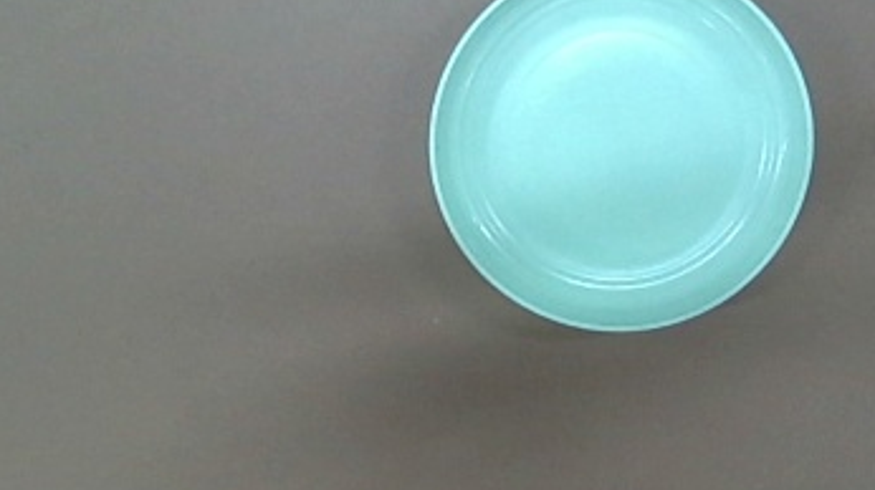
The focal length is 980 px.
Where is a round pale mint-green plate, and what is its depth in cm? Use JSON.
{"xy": [625, 112], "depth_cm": 52.2}
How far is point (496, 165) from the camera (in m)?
0.525
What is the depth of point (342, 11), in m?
0.518
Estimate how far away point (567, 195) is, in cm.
52.9
